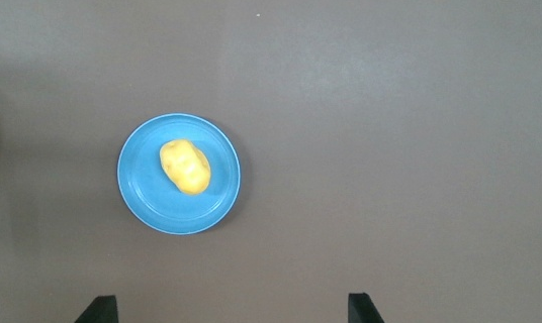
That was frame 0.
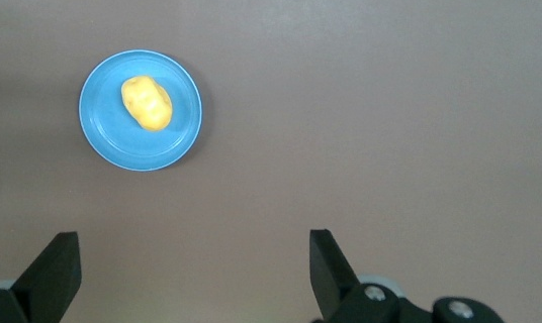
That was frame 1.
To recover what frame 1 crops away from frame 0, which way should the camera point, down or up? up
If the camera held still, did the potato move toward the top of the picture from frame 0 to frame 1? yes
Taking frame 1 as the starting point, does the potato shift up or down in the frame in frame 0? down
